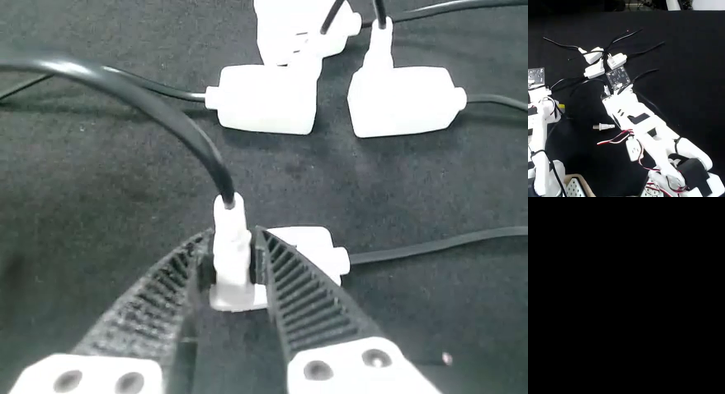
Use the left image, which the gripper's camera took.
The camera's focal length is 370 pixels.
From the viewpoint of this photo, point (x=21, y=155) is 19.5 cm away.
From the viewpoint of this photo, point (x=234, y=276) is 11.4 cm away.
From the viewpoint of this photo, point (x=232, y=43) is 22.4 cm away.
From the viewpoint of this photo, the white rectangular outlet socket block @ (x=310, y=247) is 13.8 cm away.
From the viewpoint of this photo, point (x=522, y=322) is 15.5 cm away.
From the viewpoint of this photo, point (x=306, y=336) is 8.2 cm away.
